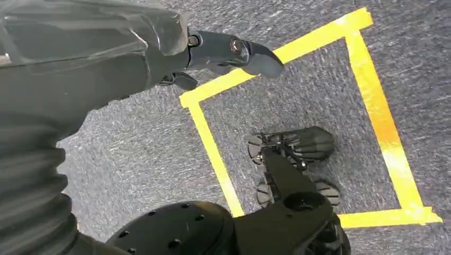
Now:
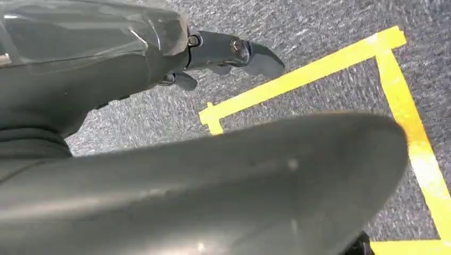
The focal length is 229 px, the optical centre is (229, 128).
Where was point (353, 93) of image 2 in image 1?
[325, 74]
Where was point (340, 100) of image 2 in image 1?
[313, 80]
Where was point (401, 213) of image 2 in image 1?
[368, 186]
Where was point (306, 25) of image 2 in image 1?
[280, 7]
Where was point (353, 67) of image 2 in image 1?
[325, 47]
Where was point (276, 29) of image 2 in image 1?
[252, 11]
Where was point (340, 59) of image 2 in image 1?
[312, 41]
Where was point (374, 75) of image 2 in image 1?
[343, 56]
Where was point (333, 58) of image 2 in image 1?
[305, 39]
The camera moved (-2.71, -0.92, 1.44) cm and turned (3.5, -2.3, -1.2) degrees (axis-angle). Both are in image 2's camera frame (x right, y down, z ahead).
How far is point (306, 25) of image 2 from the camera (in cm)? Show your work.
In image 1: (280, 7)
Lens distortion: small
With the camera's turn undone = (280, 7) rotated by (-3.5, 2.3, 1.2) degrees = (290, 24)
Shift in x = 290 − 306 = -16 px
Pixels from centre = 290 − 229 = 61 px
Depth = (focal length × move right − pixels from centre × move ahead) ÷ shift = (229 × (-2.71) − 61 × 1.44) ÷ (-16) = (-620.59 − 87.84) ÷ (-16) = -708.43 ÷ (-16) = 44.3 cm
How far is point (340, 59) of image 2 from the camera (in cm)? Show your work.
In image 1: (312, 41)
Lens distortion: small
With the camera's turn undone = (312, 41) rotated by (-3.5, 2.3, 1.2) degrees = (322, 57)
Shift in x = 322 − 340 = -18 px
Pixels from centre = 322 − 229 = 93 px
Depth = (focal length × move right − pixels from centre × move ahead) ÷ shift = (229 × (-2.71) − 93 × 1.44) ÷ (-18) = (-620.59 − 133.92) ÷ (-18) = -754.51 ÷ (-18) = 41.9 cm
